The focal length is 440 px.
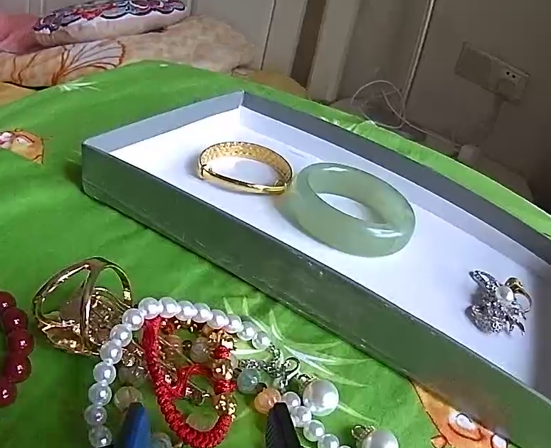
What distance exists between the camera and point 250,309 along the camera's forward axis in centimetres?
19.2

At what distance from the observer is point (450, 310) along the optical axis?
0.225m

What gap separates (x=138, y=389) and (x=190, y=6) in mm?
1203

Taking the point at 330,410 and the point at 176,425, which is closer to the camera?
the point at 176,425

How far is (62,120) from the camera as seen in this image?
0.319 m

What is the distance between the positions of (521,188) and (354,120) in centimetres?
70.0

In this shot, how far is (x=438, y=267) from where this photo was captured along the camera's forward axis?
25.5cm

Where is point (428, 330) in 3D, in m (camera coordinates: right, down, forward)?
(0.061, 0.039, 0.163)

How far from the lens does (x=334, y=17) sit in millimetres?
985

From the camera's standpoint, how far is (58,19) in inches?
33.75

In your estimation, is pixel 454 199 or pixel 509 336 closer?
pixel 509 336

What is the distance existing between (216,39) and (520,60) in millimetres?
730

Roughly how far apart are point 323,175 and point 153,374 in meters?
0.187

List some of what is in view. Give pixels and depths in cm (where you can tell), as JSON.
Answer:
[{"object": "jade bangle", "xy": [351, 209]}, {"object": "gold bangle", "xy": [245, 168]}, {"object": "gold ring", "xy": [84, 303]}, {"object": "silver brooch", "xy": [497, 303], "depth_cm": 22.5}, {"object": "grey tray", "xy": [176, 196], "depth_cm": 20.1}]

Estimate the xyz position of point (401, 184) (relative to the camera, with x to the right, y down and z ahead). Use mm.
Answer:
(94, -31, 319)

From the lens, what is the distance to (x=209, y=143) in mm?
317

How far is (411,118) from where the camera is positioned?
1060 millimetres

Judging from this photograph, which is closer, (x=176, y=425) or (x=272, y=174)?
(x=176, y=425)
